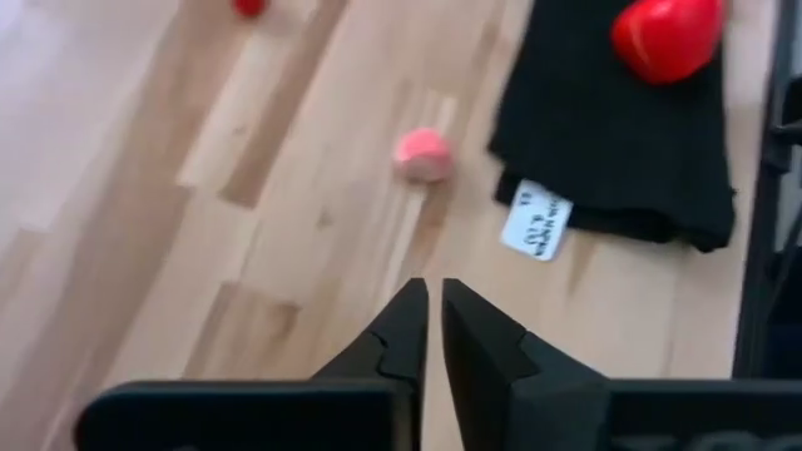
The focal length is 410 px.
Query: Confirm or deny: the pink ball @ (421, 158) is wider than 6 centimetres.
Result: nope
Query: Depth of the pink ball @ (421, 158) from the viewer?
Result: Its depth is about 8.7 inches.
